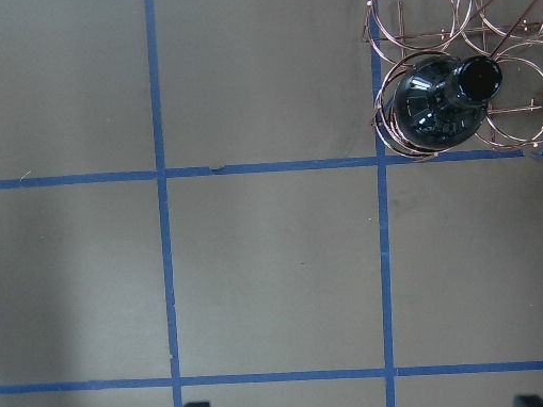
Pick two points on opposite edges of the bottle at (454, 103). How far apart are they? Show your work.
Physical size ≈ 7.0 cm
Edges: (402, 78), (484, 118)
Size in the image = √((484 - 402)² + (118 - 78)²) = 91 px
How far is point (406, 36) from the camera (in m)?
0.530
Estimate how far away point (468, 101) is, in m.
0.290
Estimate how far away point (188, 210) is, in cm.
55.2
